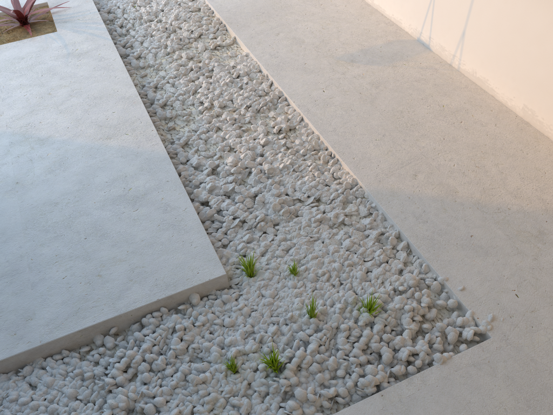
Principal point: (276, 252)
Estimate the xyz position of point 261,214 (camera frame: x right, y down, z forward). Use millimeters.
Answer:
(-74, -183, 2308)

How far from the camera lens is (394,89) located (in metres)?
2.93

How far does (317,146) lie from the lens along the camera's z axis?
2670 mm

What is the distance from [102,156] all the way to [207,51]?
1.32 meters

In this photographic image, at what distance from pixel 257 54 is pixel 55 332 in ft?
7.48

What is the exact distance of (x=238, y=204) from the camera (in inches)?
92.1

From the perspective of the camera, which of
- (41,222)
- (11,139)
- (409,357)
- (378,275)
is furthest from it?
(11,139)

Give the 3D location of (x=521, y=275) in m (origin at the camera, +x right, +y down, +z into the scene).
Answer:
(1.04, 0.10, 2.03)

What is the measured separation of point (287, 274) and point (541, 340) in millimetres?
1036

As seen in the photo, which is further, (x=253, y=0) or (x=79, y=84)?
(x=253, y=0)

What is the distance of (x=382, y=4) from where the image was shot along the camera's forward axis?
351cm

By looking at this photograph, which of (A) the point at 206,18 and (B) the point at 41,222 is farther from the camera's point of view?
(A) the point at 206,18

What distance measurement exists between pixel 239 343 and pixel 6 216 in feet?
4.37

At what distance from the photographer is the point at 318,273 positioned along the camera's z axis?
209 cm

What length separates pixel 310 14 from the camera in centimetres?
359

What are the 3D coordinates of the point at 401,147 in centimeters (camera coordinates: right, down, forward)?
(68, -57, 258)

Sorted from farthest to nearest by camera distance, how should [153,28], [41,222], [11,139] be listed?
1. [153,28]
2. [11,139]
3. [41,222]

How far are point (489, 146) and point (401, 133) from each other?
464 mm

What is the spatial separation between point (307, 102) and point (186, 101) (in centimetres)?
77

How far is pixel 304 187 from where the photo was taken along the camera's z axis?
243 cm

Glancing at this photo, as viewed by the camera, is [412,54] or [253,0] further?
[253,0]

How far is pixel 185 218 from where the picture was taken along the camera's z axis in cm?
224

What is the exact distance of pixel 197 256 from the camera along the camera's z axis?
209 centimetres
